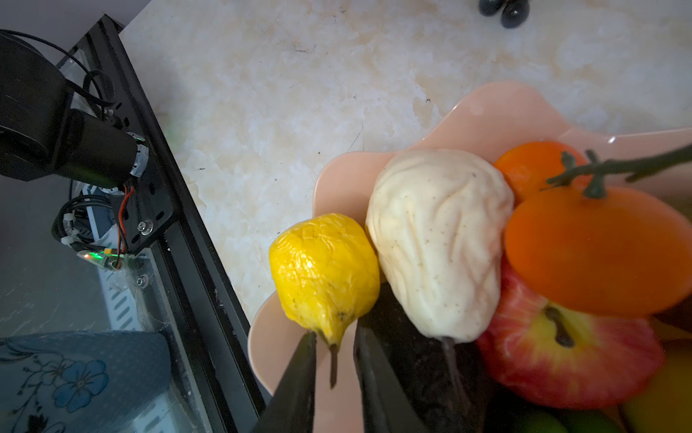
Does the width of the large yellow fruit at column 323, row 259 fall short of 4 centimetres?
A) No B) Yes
A

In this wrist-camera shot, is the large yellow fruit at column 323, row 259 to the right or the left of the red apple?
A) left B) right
A

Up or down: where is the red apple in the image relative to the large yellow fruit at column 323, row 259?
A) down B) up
A

